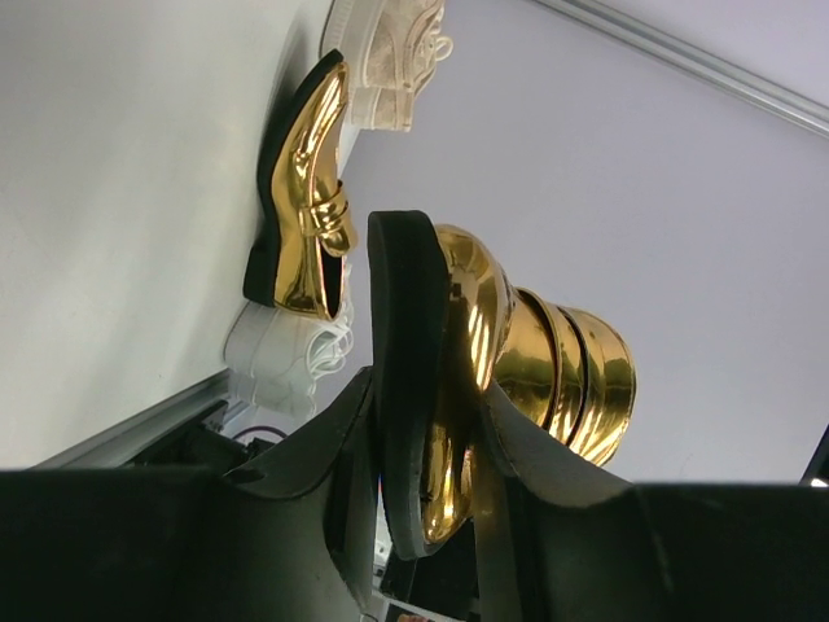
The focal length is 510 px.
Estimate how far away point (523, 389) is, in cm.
17.5
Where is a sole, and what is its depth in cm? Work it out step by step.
Location: (409, 275)
Edge pixels: (375, 386), (438, 383)
Span in the image = √((438 - 375)² + (386 - 383)²) = 63 px
Actual span ≈ 1.4 cm
Depth = focal length × actual span / span in the image = 510 × 1.4 / 63 = 11.3 cm
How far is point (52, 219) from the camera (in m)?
0.244
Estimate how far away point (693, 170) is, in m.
0.826
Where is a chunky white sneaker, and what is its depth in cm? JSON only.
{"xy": [393, 51], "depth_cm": 47.8}
